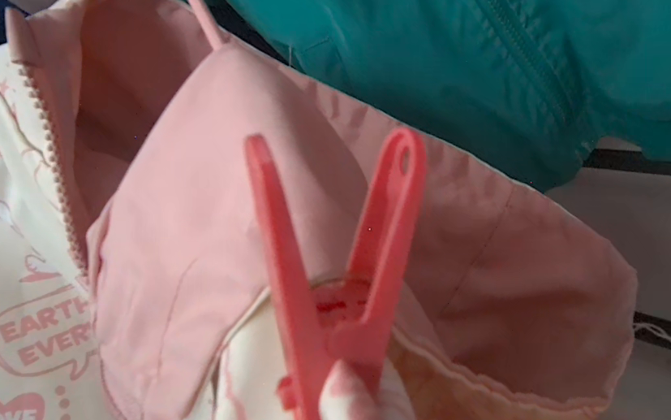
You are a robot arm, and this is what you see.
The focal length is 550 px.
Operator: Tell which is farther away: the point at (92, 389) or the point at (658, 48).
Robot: Of the pair the point at (92, 389) and the point at (658, 48), the one farther out is the point at (658, 48).
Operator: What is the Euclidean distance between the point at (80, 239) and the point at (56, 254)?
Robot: distance from the point at (80, 239) to the point at (56, 254) is roughly 2.1 centimeters
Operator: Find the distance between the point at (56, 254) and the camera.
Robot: In this image, the depth of the point at (56, 254) is roughly 24.0 centimeters.
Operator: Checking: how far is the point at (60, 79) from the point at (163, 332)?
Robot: The distance of the point at (60, 79) from the point at (163, 332) is about 12.0 centimeters.
